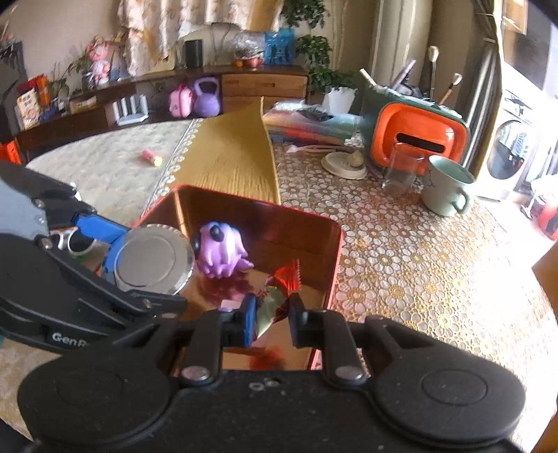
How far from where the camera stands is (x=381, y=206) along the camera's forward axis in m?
0.377

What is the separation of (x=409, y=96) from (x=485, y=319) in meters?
0.372

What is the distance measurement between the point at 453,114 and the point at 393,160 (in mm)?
161

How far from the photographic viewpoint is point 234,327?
0.092 m

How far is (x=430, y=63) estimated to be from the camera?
0.333 metres

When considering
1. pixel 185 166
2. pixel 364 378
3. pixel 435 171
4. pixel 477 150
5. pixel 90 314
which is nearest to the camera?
pixel 364 378

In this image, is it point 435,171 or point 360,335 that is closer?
point 360,335

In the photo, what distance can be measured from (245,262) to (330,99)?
1.507 metres

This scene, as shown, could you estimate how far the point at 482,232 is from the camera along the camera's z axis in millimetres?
349

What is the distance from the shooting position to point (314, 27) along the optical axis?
1238mm

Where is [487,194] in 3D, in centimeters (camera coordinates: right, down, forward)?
(148.0, -29.9, 133.1)

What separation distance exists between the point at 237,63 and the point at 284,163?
1390 mm

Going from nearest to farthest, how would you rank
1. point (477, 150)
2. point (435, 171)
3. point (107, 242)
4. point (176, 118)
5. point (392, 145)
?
point (107, 242) < point (435, 171) < point (392, 145) < point (477, 150) < point (176, 118)

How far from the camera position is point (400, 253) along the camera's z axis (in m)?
0.305

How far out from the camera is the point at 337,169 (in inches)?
16.80

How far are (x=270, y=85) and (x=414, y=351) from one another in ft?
5.285

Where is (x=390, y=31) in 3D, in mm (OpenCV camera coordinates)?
(683, -1206, 1040)

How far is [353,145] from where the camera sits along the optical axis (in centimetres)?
48.6

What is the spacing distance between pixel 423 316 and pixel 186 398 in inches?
10.61

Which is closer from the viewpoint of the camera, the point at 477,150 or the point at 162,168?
the point at 162,168

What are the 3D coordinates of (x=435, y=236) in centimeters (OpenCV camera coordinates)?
(24.1, -0.2, 33.4)

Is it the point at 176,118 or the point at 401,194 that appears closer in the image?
the point at 401,194

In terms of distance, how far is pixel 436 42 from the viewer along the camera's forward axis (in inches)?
39.63
